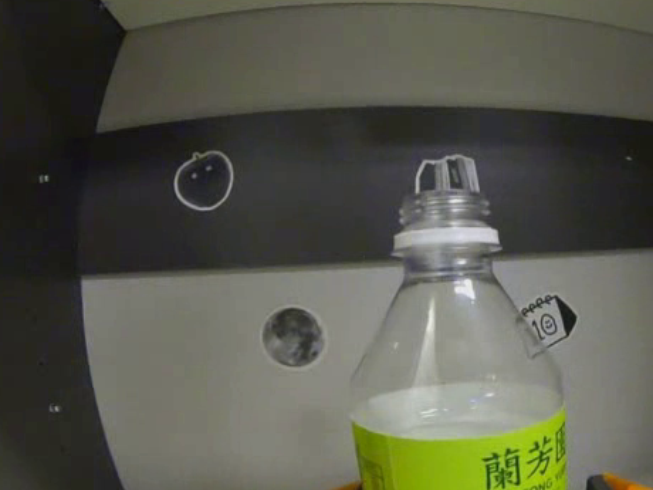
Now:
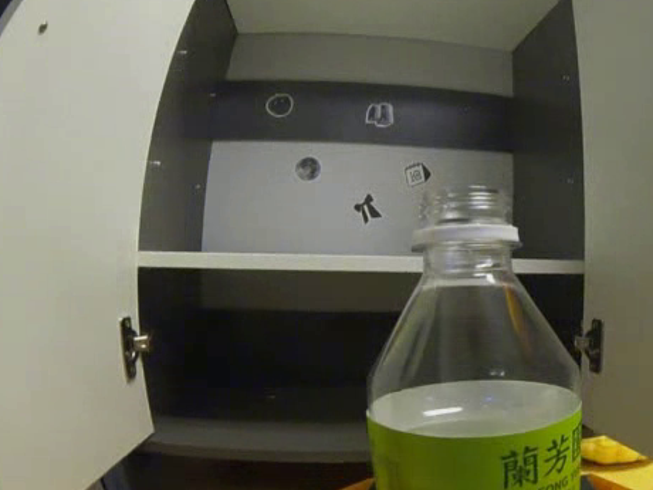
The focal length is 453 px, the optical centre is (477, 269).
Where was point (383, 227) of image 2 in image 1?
hidden
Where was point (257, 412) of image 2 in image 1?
out of view
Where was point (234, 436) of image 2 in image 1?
out of view
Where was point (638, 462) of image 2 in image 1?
out of view
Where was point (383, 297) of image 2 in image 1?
hidden
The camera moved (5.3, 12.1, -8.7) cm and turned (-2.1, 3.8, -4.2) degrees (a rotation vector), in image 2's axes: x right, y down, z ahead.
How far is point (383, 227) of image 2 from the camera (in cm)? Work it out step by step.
Same point in image 1: hidden, so can't triangulate
Estimated depth ≈ 65.1 cm
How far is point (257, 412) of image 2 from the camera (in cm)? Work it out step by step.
Same point in image 1: out of view, so can't triangulate
Estimated depth ≈ 45.4 cm
